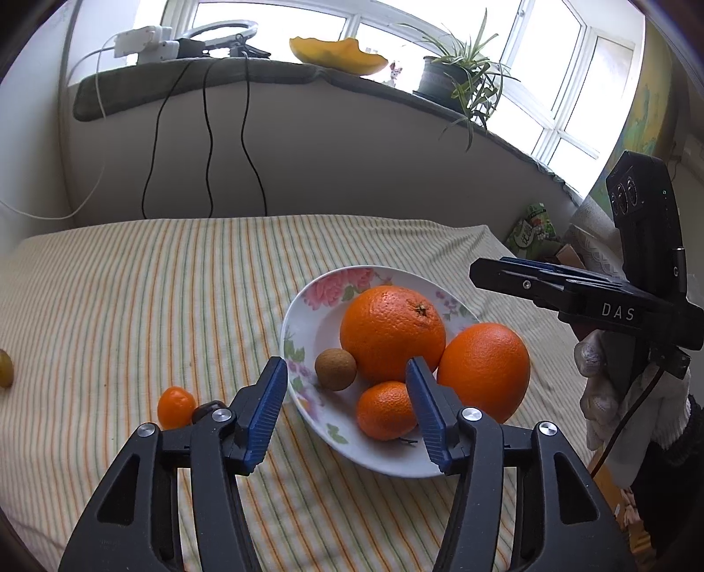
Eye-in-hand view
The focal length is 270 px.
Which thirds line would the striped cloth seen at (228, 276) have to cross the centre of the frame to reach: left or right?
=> right
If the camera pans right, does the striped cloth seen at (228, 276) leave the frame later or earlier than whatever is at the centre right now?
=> earlier
